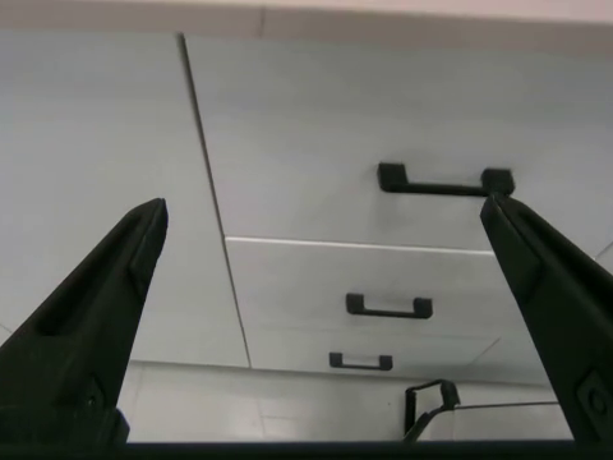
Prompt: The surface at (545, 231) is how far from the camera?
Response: 0.108 m from the camera.

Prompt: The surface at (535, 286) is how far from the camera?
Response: 0.106 m from the camera.

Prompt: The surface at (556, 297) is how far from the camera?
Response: 0.098 m from the camera.

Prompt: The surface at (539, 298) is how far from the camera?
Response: 0.104 m from the camera.

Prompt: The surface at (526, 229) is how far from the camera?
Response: 0.112 m from the camera.

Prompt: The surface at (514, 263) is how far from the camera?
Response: 0.115 m from the camera.

